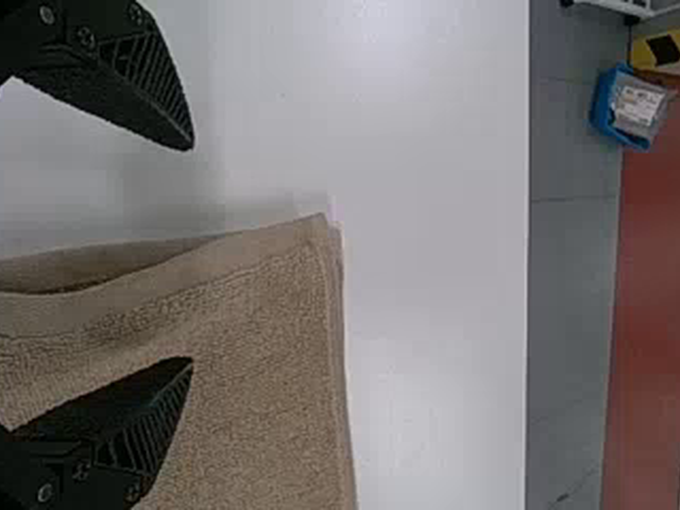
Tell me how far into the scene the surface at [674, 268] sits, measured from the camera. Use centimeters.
210.7 centimeters
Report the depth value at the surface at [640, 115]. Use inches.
62.0 inches
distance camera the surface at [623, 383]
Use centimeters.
200.0 centimeters
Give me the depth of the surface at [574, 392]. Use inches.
71.1 inches
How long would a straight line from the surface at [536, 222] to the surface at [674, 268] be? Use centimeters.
111.3 centimeters
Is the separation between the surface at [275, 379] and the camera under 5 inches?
No
